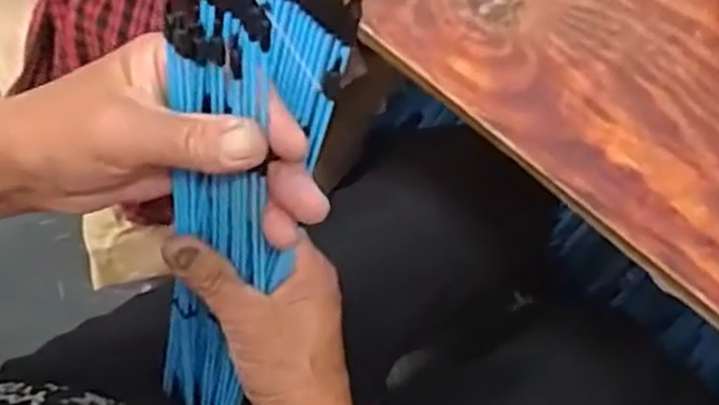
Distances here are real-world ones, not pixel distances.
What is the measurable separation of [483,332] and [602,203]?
0.802 feet

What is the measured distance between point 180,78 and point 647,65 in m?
0.233

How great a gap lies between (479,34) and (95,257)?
63.1 cm

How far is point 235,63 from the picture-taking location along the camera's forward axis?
31.3 centimetres

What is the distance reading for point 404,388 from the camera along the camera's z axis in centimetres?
59.7

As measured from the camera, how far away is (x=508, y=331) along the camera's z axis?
23.54 inches

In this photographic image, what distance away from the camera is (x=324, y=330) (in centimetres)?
40.2

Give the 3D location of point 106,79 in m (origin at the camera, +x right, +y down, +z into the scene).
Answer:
(-0.102, -0.049, 0.333)

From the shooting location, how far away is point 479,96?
0.398 meters

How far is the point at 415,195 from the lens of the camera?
57.6 cm

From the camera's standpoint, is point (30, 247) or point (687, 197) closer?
point (687, 197)

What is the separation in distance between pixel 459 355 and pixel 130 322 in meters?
0.244

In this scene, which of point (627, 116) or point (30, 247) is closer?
point (627, 116)

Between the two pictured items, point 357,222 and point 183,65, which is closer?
point 183,65

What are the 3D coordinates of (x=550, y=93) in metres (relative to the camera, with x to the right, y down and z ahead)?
(0.097, -0.055, 0.395)

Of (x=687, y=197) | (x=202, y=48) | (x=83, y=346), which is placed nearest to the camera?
(x=202, y=48)

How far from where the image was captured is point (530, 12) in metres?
0.413

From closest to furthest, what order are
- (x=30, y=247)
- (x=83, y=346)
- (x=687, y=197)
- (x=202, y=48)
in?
(x=202, y=48)
(x=687, y=197)
(x=83, y=346)
(x=30, y=247)

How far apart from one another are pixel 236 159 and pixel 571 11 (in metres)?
0.201

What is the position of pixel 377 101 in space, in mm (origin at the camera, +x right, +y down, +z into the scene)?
(26, -136, 1075)

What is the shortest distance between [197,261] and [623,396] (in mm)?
345

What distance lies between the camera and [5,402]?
47.6 centimetres

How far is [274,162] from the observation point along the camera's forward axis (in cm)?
33.2
